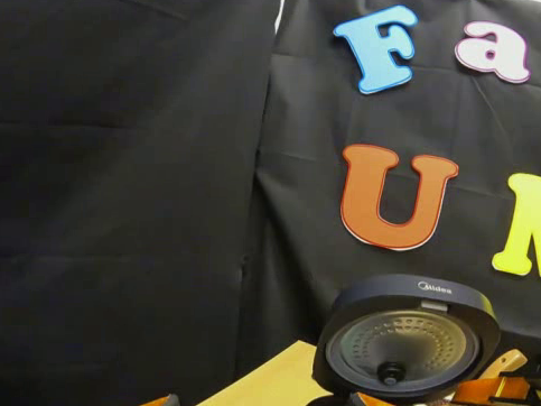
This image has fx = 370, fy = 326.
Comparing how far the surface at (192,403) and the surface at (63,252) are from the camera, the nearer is the surface at (63,252).
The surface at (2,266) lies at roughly 59.2cm from the camera.
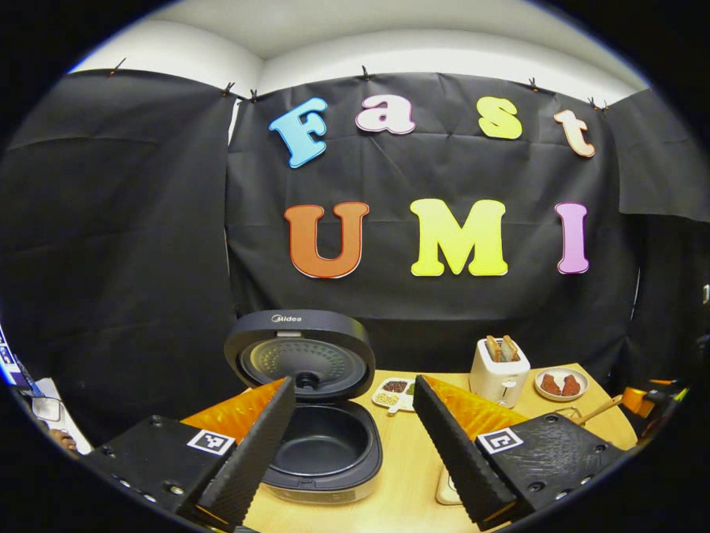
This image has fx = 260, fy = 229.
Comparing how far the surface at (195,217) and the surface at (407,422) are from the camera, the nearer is the surface at (407,422).
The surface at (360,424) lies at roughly 33.6cm from the camera.
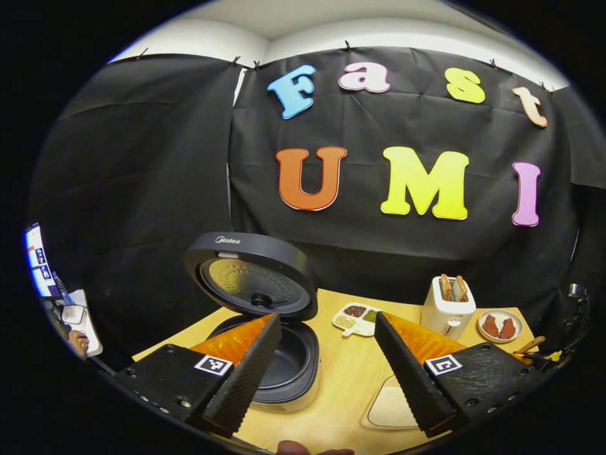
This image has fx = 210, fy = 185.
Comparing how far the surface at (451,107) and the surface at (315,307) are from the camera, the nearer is the surface at (315,307).
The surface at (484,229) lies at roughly 52.7cm from the camera.
